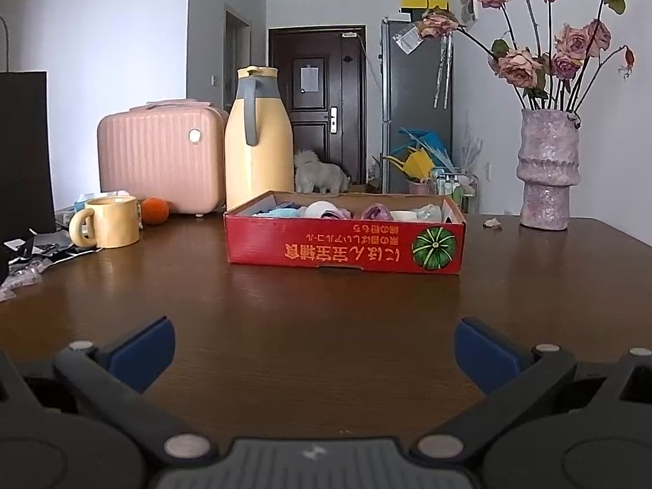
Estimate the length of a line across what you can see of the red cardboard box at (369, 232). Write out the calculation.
Real size ≈ 32.2 cm
Endpoints: (225, 228), (464, 235)
Size in pixels = √((464 − 225)² + (235 − 228)²) = 239 px
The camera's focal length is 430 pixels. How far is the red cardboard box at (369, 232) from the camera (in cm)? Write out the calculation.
Distance from the camera = focal length × real size / size in pixels = 430 × 32.2 / 239 = 57.9 cm
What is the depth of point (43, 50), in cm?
309.6
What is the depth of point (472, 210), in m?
2.372
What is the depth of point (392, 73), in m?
3.262
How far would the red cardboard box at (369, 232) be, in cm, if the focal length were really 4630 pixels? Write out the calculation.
Distance from the camera = focal length × real size / size in pixels = 4630 × 32.2 / 239 = 623.8 cm
